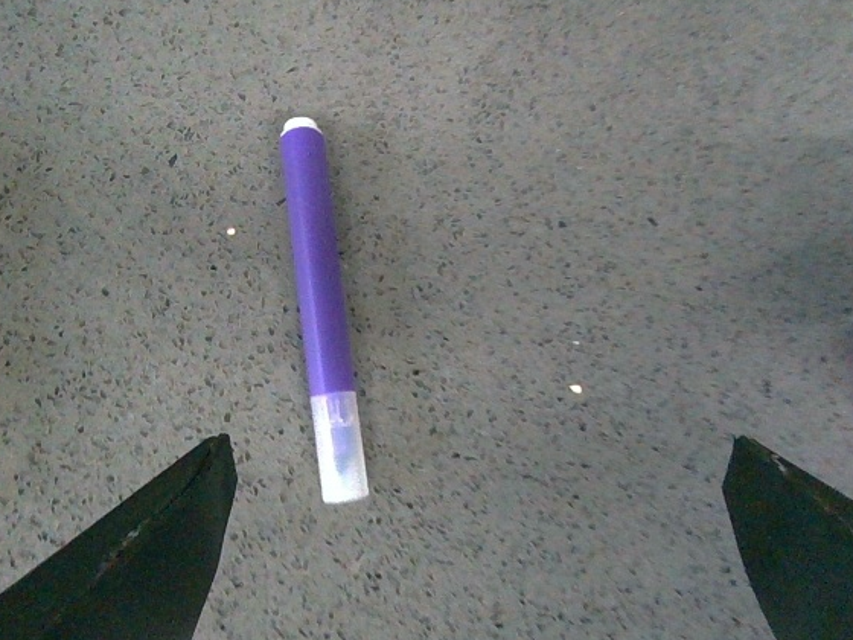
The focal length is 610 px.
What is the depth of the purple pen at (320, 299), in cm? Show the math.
Real size ~ 13.2 cm
Opposite edges: (298, 117), (346, 500)
Size in the image = sqrt((346 - 298)**2 + (500 - 117)**2) = 386 px
Depth = focal length * real size / size in the image = 610 * 13.2 / 386 = 20.9 cm
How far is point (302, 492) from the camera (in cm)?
19.9
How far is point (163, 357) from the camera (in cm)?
19.9
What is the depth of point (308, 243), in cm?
20.6
